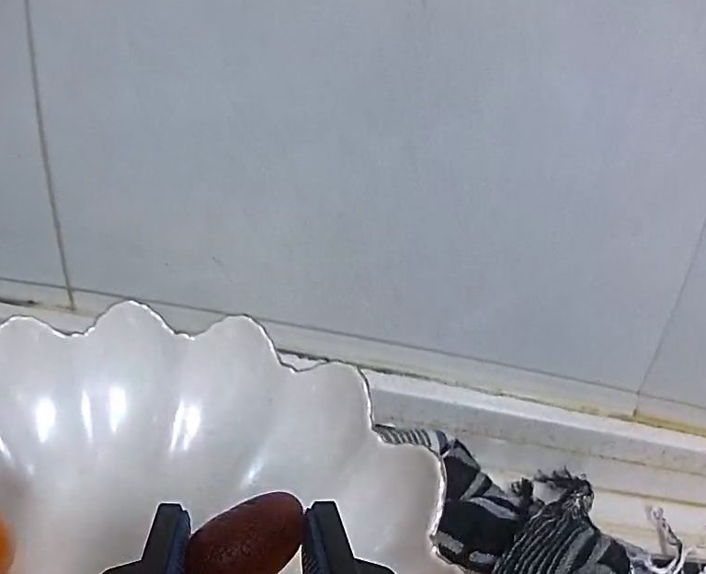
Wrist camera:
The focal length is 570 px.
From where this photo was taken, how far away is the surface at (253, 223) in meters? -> 0.276
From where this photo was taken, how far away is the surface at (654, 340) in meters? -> 0.271
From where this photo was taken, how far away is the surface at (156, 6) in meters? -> 0.224
